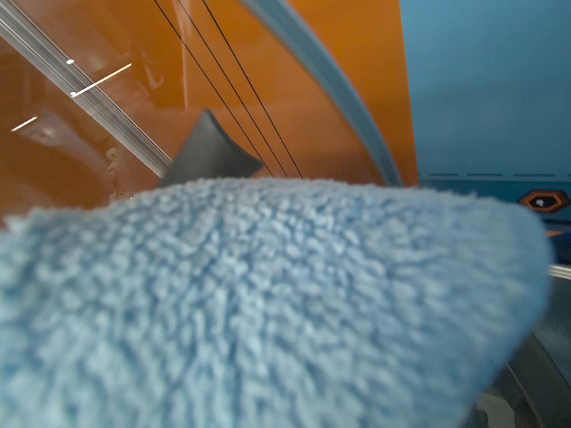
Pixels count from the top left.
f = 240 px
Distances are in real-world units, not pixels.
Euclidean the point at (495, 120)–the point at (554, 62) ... 58 mm
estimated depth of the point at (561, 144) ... 229 mm
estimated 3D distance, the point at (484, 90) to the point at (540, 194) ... 156 mm
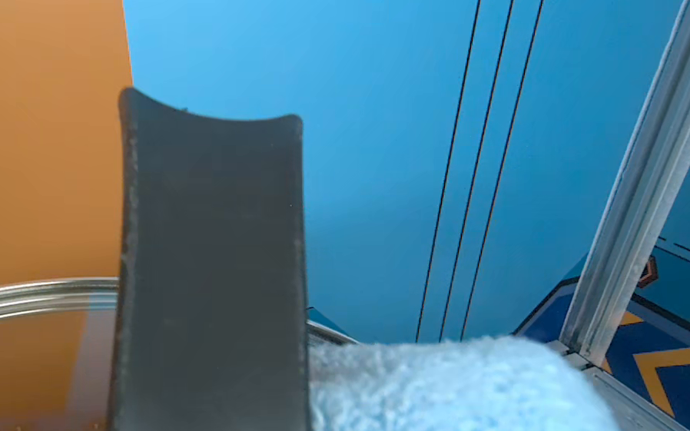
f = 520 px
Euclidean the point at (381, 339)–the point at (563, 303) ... 297 mm
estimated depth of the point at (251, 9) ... 433 mm
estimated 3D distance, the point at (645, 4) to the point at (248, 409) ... 696 mm
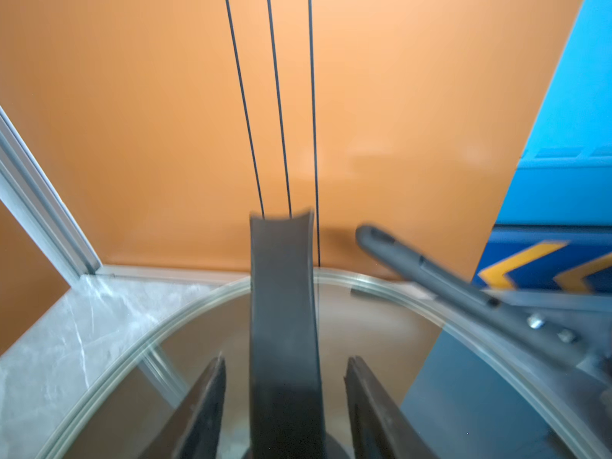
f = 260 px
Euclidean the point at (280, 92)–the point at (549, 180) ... 289 mm
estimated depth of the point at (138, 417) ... 184 mm
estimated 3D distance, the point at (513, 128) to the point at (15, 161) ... 595 mm
